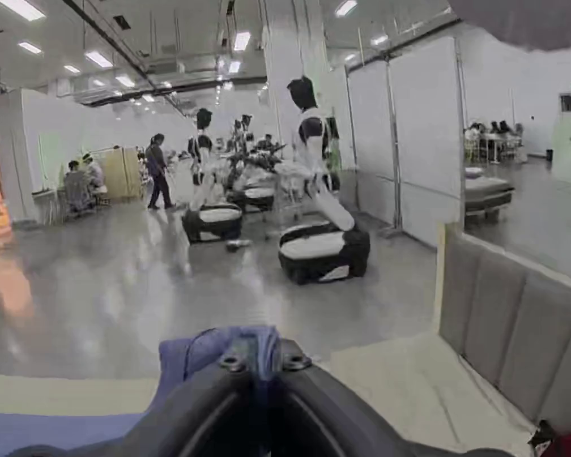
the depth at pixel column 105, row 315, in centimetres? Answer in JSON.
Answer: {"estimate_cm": 219.5}
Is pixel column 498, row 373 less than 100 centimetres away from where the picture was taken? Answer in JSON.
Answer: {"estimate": true}
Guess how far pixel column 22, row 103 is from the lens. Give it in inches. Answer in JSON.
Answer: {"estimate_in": 188.8}
